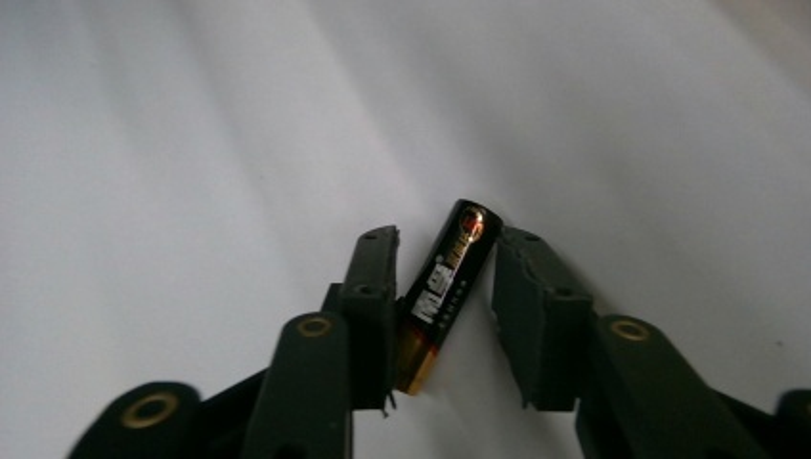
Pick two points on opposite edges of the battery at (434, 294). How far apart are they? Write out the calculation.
Actual size ~ 1.4 cm
Endpoints: (413, 284), (459, 307)
Size in the image = sqrt((459 - 413)**2 + (307 - 284)**2) = 51 px
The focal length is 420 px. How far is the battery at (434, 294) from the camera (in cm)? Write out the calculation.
Distance = focal length * actual size / size in the image = 420 * 1.4 / 51 = 11.5 cm
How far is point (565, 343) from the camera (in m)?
0.07
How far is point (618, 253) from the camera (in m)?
0.11
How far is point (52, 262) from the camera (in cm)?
13.5
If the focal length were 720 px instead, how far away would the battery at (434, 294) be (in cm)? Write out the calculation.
Distance = focal length * actual size / size in the image = 720 * 1.4 / 51 = 19.8 cm
